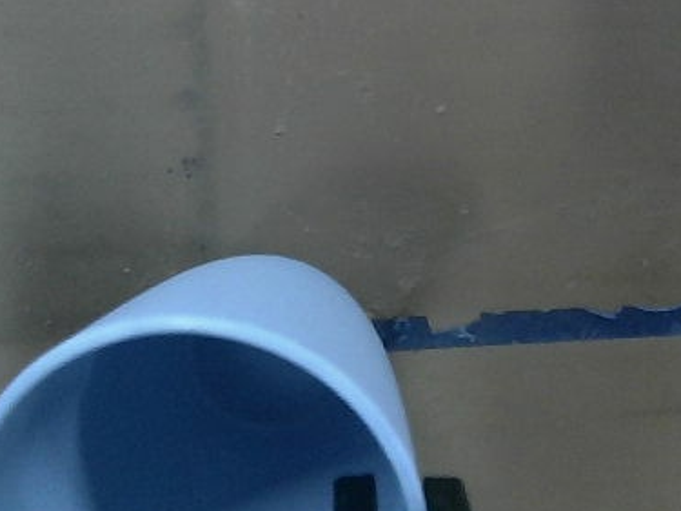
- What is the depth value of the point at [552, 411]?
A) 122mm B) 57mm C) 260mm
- C
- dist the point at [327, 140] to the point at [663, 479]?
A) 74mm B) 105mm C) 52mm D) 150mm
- D
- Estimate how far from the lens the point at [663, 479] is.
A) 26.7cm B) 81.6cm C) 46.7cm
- A
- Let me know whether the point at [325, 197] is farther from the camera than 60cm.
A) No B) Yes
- A
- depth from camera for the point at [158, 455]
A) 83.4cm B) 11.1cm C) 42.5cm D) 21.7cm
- D
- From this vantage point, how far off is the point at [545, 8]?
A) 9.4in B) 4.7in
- A
